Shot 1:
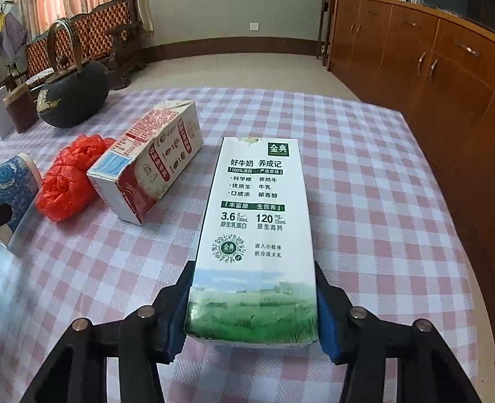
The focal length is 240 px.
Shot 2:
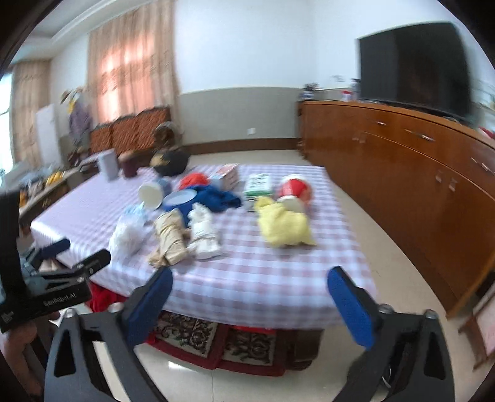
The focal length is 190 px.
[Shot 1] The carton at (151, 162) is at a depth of 16.2 cm.
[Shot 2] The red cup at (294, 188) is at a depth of 34.6 cm.
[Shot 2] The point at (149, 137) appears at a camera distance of 225.7 cm.
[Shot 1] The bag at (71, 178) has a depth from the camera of 15.7 cm.
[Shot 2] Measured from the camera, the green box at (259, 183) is 41.7 cm away.
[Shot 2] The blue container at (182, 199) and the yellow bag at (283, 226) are 19.6 cm apart.
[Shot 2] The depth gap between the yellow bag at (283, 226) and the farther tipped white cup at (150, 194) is 14.2 cm.
